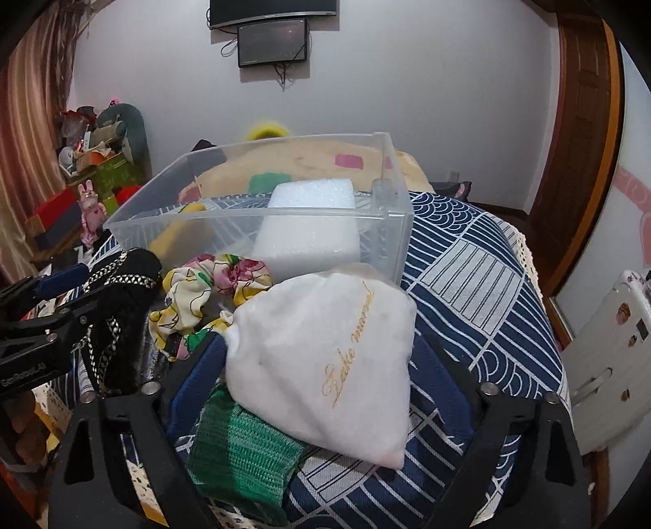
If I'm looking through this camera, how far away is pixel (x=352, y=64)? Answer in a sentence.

The camera is separated from pixel (x=352, y=64) by 107.5 centimeters.

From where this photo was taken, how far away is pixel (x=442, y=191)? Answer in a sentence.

The camera sees pixel (x=442, y=191) at a depth of 139.4 centimeters.

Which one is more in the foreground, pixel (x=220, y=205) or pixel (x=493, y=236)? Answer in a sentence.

Of pixel (x=220, y=205) and pixel (x=493, y=236), the one in front from the camera's view is pixel (x=493, y=236).

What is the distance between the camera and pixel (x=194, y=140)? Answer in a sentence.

The estimated depth of pixel (x=194, y=140) from the camera is 135.9 centimeters.

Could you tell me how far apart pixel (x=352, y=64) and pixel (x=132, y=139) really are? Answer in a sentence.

Going straight from pixel (x=352, y=64) to pixel (x=132, y=139) covers 145.0 centimeters.

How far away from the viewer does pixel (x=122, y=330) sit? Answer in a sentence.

The distance from the camera to pixel (x=122, y=330) is 11.7 centimeters.

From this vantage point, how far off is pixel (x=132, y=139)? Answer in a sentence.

The camera's distance to pixel (x=132, y=139) comes out to 114.3 centimeters.

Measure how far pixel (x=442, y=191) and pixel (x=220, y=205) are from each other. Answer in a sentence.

Measured point to point, pixel (x=442, y=191) and pixel (x=220, y=205) are 147.8 centimeters apart.

